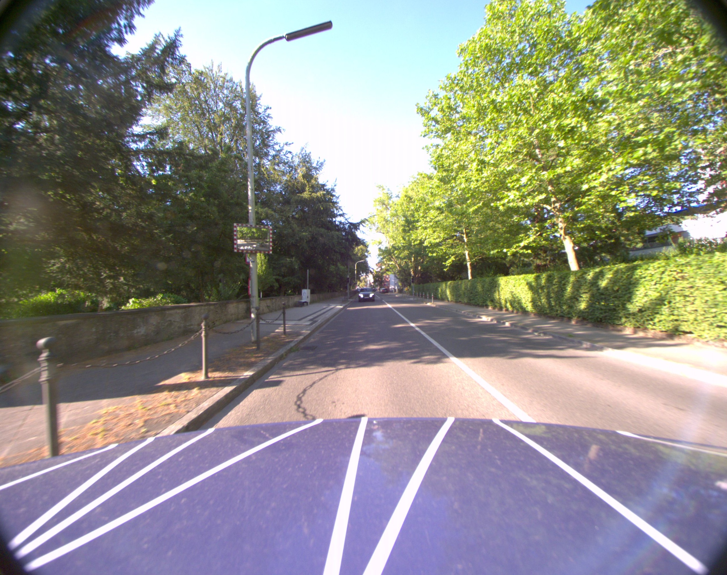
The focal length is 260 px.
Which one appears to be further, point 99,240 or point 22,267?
point 99,240

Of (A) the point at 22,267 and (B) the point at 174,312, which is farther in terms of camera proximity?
(B) the point at 174,312

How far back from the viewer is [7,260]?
15.5ft

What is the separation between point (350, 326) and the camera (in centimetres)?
1133

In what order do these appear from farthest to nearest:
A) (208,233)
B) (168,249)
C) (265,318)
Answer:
(265,318) → (208,233) → (168,249)

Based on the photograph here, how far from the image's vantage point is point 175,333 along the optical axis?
7.38 m

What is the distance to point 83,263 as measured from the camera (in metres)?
6.38

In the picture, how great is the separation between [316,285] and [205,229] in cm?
3127

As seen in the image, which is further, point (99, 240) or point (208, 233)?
point (208, 233)

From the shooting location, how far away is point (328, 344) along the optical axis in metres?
7.81

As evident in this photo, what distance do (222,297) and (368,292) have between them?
52.6ft

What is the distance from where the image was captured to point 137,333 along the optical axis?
244 inches

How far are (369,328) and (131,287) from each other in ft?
25.3

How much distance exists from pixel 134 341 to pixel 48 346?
1.68 metres

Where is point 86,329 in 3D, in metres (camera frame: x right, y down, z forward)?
(-5.51, 0.76, 5.05)

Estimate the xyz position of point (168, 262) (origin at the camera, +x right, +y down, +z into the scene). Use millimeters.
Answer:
(-6290, -881, 8186)

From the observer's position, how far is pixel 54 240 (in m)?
6.21

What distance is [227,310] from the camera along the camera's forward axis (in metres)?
10.0

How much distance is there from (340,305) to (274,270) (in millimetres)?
6919

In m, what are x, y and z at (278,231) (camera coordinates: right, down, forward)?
(-7.66, -5.16, 22.61)

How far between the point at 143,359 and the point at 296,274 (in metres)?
19.8

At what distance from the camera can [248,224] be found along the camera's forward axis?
22.3ft

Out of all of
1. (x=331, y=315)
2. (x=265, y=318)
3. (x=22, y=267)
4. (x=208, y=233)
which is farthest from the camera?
(x=331, y=315)
